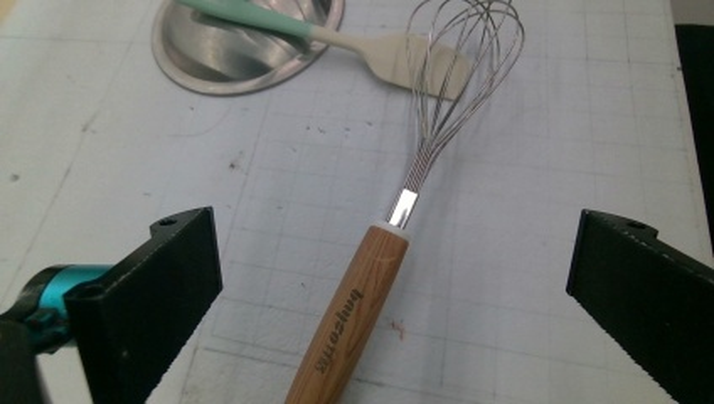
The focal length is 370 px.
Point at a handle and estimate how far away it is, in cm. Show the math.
Position in the image: (351, 315)
Edge pixels: (328, 309), (370, 329)
Span in the image = √((370 - 328)² + (329 - 309)²) = 47 px
Actual span ≈ 2.2 cm
Distance = focal length · actual span / span in the image = 370 · 2.2 / 47 = 17.3 cm
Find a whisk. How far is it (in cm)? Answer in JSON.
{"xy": [477, 26], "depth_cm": 24.5}
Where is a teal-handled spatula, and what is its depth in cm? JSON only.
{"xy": [383, 51], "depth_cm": 23.4}
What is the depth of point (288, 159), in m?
0.22
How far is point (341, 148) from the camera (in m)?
0.22
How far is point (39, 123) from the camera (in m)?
0.26
